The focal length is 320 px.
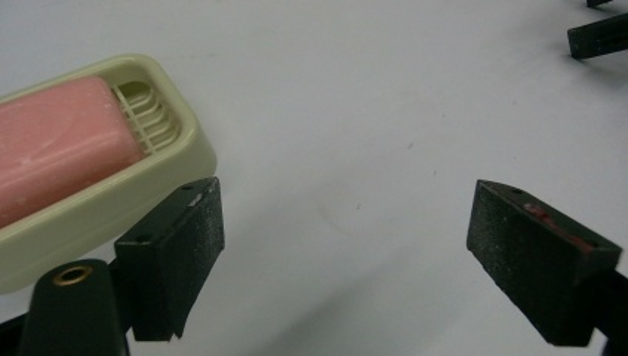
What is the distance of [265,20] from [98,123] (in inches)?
6.41

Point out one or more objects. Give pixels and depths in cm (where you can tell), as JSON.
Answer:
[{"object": "cream slatted dish", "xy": [159, 146]}, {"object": "pink soap bar", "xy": [57, 146], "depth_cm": 13.4}]

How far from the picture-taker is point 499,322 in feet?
0.478

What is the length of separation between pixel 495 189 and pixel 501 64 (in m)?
0.199

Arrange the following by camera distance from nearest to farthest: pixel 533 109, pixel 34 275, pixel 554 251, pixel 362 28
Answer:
pixel 554 251, pixel 34 275, pixel 533 109, pixel 362 28

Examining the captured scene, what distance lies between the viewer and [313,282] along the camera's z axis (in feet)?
0.498

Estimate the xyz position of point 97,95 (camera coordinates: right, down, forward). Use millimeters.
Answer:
(-102, -39, 150)

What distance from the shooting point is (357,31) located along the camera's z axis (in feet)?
0.826

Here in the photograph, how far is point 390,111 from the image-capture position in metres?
0.209

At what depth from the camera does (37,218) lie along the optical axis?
5.12 inches

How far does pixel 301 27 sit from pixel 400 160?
0.139 metres

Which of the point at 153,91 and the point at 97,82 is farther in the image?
the point at 153,91

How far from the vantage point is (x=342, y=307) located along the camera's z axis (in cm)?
14.7

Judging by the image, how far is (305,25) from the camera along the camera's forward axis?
9.96 inches

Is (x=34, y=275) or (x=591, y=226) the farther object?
(x=591, y=226)

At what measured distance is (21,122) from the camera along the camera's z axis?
0.139m

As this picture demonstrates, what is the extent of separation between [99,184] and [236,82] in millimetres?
112

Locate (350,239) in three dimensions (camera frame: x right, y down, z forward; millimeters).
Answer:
(18, 31, 163)
